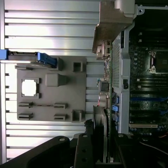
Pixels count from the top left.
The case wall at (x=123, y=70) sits 269 millimeters from the camera.
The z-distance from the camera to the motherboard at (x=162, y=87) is 409 millimeters.
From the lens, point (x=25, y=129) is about 462 millimeters away.
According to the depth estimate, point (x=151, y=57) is 407 millimeters from the camera.
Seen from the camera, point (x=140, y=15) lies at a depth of 272 millimeters.
